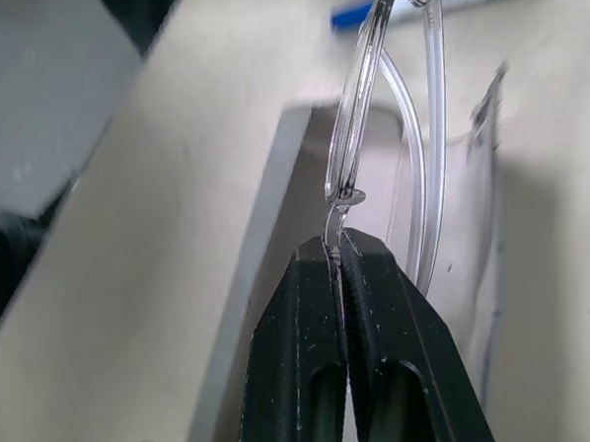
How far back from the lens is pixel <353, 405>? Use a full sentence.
From the lens, pixel <353, 405> is about 6.6 cm away.
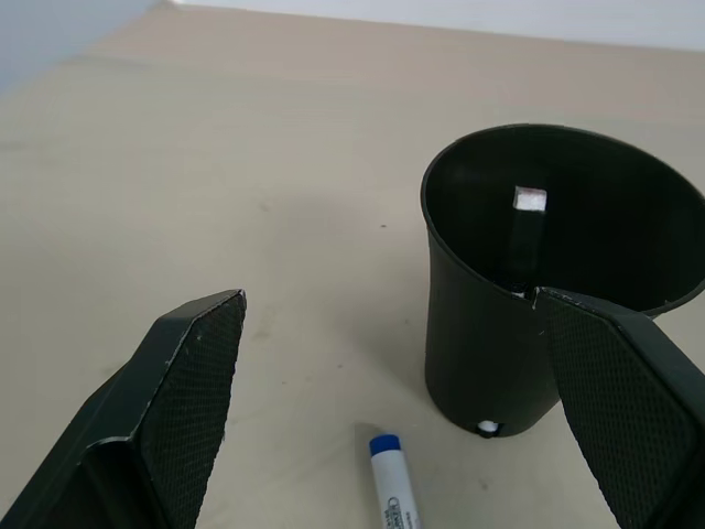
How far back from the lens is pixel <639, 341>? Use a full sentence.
From the lens, pixel <639, 341> is about 6.8 cm away.
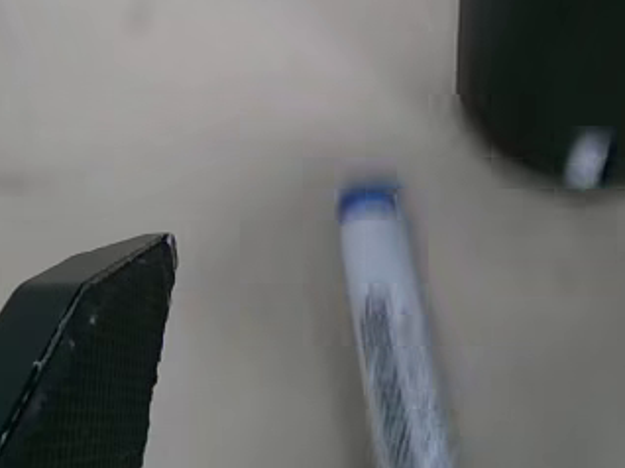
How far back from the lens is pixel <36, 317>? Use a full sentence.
From the lens, pixel <36, 317> is about 7.2 cm away.
